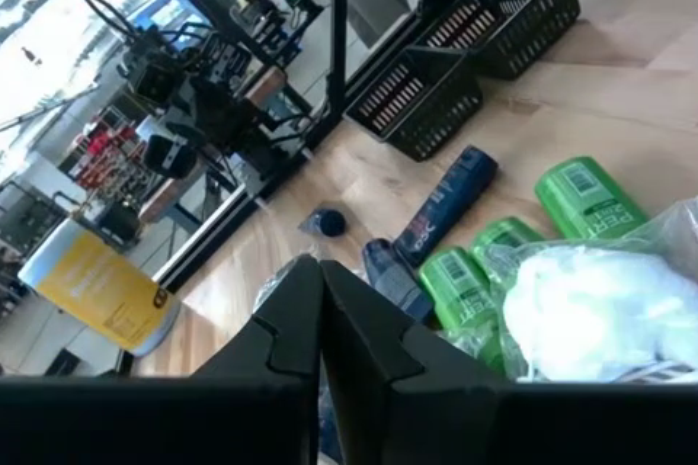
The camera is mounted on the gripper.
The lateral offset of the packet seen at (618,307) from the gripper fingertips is 11.8 cm right.
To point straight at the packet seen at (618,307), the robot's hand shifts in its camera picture down.
